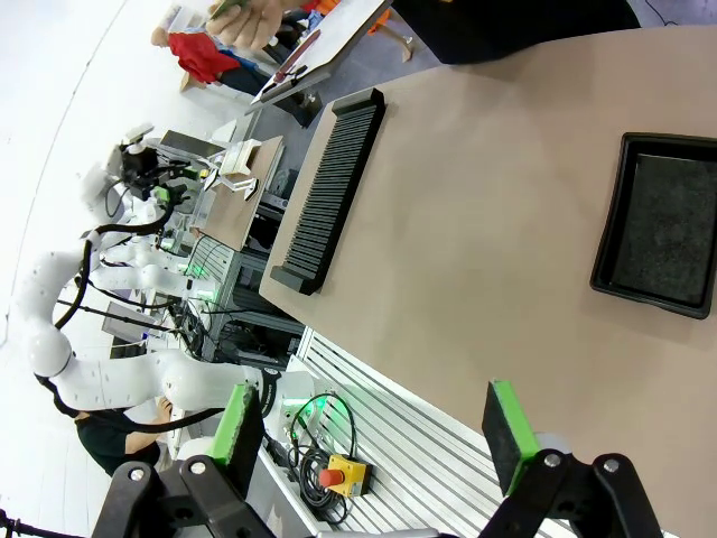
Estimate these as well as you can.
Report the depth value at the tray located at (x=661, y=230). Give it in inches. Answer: 13.3
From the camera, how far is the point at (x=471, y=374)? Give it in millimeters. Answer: 506
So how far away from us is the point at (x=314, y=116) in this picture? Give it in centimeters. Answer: 382.9
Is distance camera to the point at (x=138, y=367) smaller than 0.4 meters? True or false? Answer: False.
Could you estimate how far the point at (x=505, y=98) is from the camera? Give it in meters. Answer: 0.578
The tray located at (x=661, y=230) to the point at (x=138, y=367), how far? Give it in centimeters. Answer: 95.5
